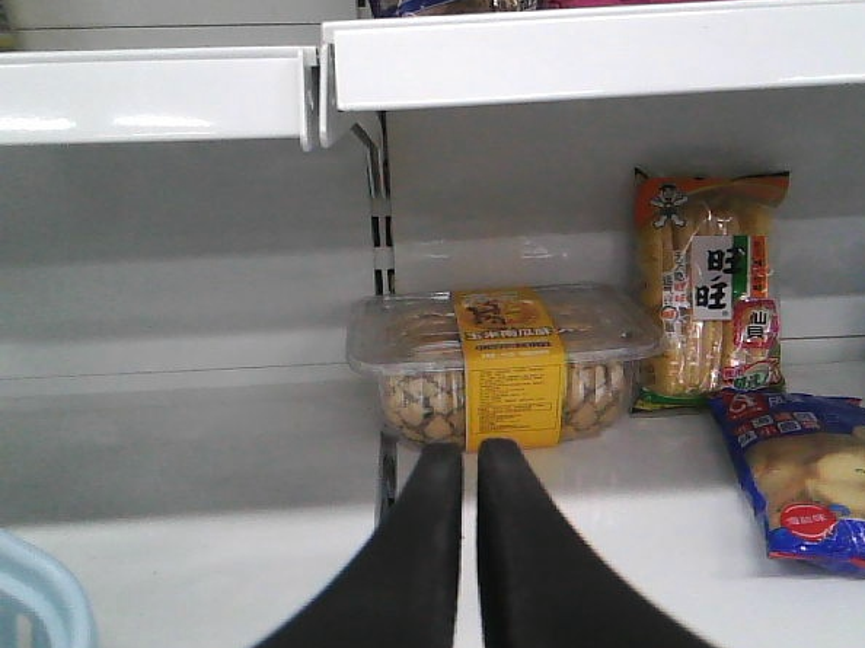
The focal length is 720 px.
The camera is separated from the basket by 0.273 metres.
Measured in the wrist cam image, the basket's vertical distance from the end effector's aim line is 0.136 metres down.
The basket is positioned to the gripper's left.
